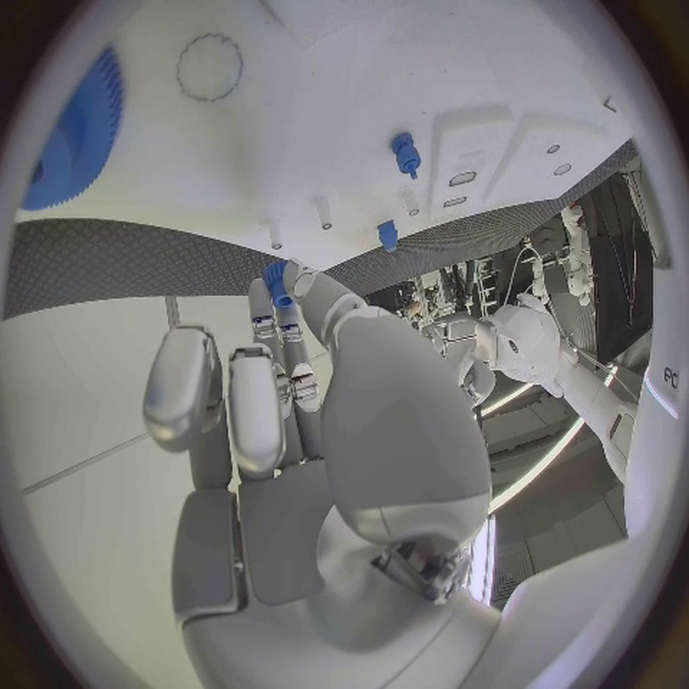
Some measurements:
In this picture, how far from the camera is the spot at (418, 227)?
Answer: ~22.2 centimetres
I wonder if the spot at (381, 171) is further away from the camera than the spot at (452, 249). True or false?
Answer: false
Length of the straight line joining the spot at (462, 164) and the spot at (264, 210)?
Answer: ~14.7 centimetres
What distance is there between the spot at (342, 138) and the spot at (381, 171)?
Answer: ~4.3 centimetres
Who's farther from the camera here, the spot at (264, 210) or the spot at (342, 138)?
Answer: the spot at (264, 210)
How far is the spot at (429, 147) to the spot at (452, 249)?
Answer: ~33.3 centimetres
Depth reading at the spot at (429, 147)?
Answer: ~9.3 centimetres
